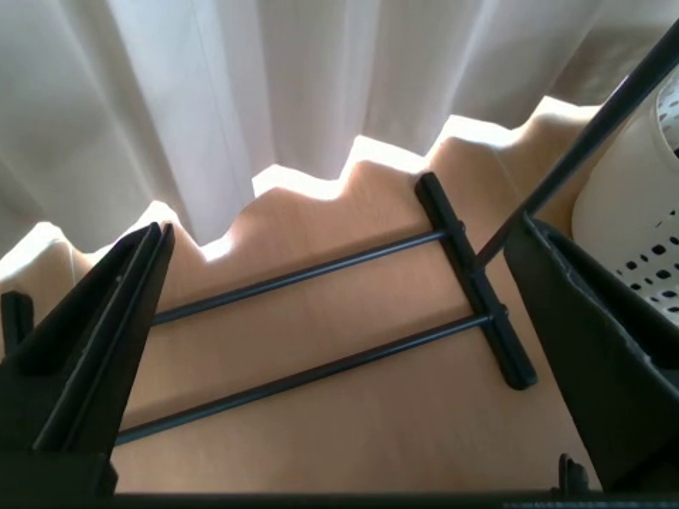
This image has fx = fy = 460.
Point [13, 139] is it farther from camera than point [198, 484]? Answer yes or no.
No

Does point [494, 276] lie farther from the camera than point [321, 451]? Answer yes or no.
Yes

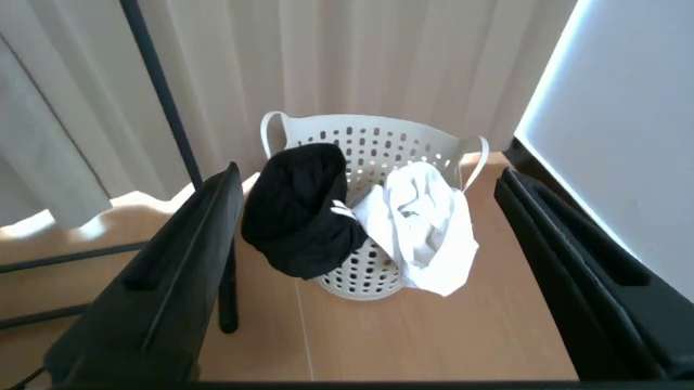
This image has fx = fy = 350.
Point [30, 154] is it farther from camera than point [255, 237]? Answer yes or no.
Yes

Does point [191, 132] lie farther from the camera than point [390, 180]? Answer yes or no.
Yes

